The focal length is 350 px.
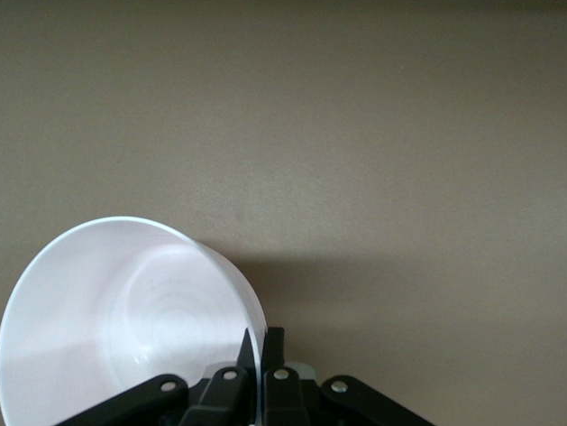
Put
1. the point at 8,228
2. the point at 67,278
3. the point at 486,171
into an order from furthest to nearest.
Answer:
the point at 486,171 > the point at 8,228 > the point at 67,278

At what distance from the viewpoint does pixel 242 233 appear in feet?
0.75

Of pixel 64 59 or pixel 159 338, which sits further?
pixel 64 59

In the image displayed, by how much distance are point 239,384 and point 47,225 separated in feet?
0.59

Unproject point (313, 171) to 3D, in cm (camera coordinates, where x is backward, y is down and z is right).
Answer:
(-23.5, -2.8, 2.0)

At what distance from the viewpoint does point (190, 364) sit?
7.72 inches

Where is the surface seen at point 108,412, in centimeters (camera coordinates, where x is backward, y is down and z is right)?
(-9.6, 5.5, -4.9)

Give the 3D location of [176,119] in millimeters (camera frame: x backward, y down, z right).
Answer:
(-233, -62, -71)

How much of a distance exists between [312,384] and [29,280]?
0.13 metres

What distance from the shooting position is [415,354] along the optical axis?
0.23 metres

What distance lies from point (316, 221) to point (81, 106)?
0.565ft

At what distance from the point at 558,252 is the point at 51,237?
0.34m

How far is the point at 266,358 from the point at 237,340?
2.62 inches

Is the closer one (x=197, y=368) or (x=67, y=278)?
(x=67, y=278)

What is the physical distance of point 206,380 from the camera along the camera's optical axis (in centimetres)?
12.0

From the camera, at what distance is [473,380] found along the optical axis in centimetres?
23.0

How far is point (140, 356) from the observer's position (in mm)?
195

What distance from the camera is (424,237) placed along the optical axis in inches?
9.30

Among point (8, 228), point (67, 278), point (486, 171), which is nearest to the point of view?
point (67, 278)

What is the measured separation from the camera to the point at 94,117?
22.9cm

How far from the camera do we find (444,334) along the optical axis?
23.1 cm

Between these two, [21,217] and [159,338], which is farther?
[21,217]

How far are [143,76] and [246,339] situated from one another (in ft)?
0.61
